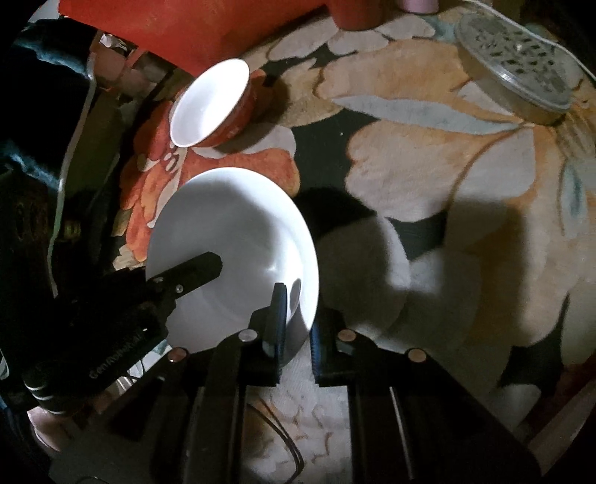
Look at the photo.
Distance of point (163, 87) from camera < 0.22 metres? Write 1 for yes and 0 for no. 0
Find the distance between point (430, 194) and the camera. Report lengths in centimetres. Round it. About 14 centimetres.
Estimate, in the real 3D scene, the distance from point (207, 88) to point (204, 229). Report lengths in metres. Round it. About 0.18 metres.
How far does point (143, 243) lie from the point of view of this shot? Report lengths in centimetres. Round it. About 28 centimetres.
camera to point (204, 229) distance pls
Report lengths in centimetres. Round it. About 15 centimetres.
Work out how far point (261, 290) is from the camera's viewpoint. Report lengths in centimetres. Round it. About 15 centimetres.
